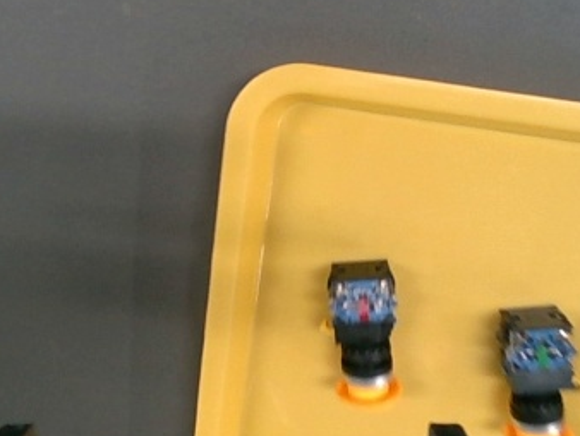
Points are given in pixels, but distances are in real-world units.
Euclidean distance pixel (393, 411) to pixel (553, 392): 9.4cm
pixel (186, 40)-pixel (393, 411) closer to camera: pixel (186, 40)
spatial distance pixel (513, 314) to pixel (536, 150): 9.3cm
